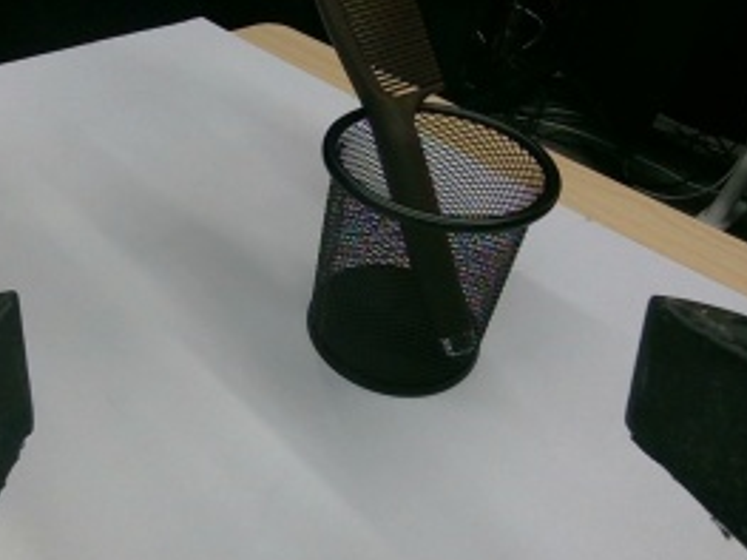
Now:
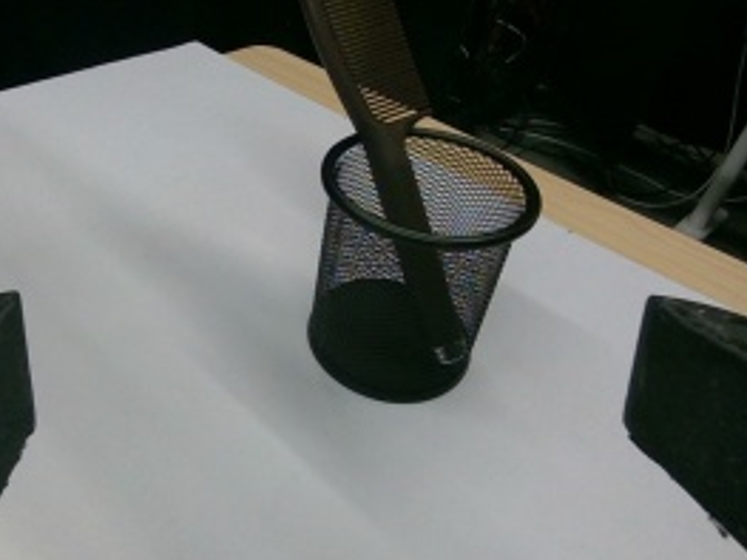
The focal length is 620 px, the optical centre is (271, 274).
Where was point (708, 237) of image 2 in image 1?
[730, 228]
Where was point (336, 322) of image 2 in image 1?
[338, 310]
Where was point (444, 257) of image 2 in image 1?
[454, 241]
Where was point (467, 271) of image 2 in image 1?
[478, 257]
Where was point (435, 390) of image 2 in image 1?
[441, 384]
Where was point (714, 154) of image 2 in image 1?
[735, 146]
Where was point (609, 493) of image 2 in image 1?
[624, 496]
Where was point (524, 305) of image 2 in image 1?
[537, 294]
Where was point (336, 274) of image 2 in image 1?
[338, 258]
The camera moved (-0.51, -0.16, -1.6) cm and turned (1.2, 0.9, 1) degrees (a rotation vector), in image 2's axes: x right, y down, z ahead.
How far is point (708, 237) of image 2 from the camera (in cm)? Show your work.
In image 1: (730, 228)
Lens distortion: small
Without the rotation = (730, 228) rotated by (-1.2, -0.9, -1) degrees = (714, 234)
Disparity in x = 714 - 708 = 6 px, too small to triangulate
Estimated depth ≈ 151.8 cm
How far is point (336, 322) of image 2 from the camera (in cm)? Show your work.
In image 1: (338, 310)
Lens distortion: small
Without the rotation = (338, 310) rotated by (-1.2, -0.9, -1) degrees = (329, 322)
Disparity in x = 329 - 336 = -7 px, too small to triangulate
Estimated depth ≈ 27.8 cm
